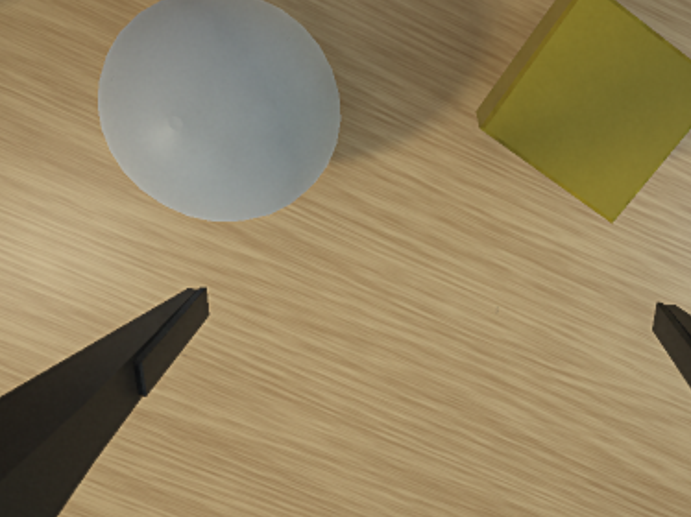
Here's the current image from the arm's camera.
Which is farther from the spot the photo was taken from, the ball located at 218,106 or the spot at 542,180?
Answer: the spot at 542,180
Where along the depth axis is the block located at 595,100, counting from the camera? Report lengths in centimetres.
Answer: ~15.1 cm
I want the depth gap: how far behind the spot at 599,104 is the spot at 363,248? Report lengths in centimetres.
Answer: ~7.7 cm
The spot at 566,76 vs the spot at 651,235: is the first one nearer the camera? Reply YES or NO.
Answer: YES
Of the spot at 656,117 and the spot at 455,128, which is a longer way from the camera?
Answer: the spot at 455,128
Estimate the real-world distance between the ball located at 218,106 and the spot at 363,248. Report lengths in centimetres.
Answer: ~9.0 cm
